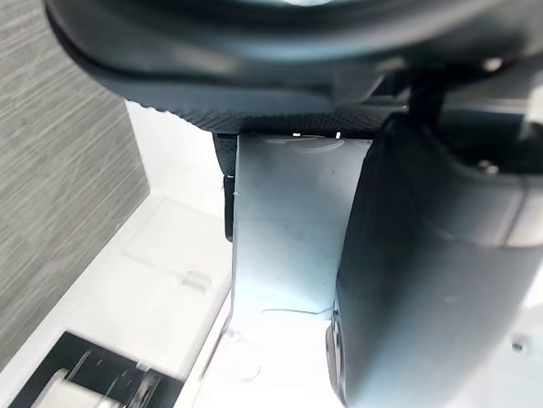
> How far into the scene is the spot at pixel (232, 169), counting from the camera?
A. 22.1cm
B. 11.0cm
B
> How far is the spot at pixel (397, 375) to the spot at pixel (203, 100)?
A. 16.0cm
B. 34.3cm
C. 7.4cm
C
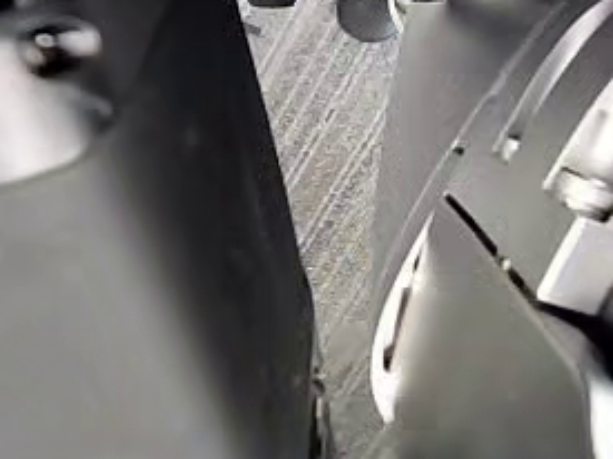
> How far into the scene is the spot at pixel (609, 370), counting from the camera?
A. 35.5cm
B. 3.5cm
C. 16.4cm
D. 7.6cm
D
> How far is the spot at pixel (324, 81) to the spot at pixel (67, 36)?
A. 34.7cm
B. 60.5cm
B
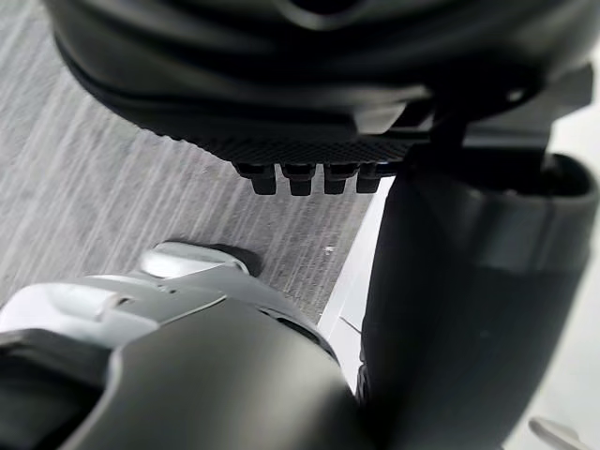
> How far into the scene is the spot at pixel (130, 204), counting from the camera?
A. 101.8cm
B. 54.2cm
B
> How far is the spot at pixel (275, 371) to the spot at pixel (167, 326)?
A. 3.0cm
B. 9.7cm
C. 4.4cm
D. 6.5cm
A
